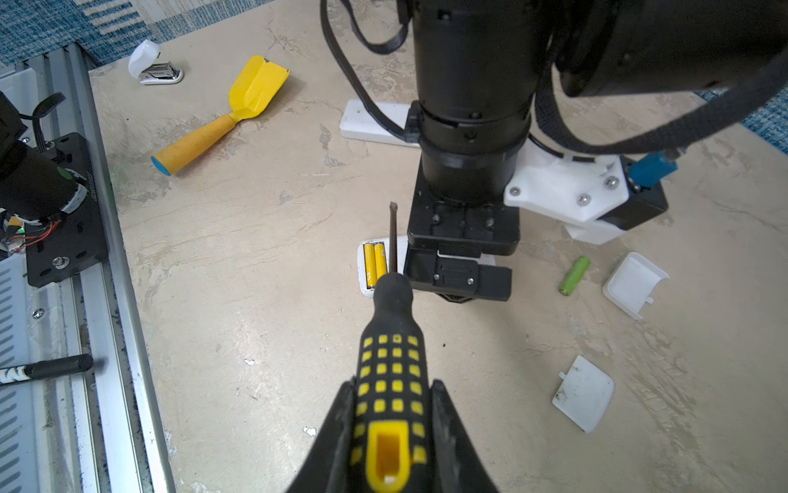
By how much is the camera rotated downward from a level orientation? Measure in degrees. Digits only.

66

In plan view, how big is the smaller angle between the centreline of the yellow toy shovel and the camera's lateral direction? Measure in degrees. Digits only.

59

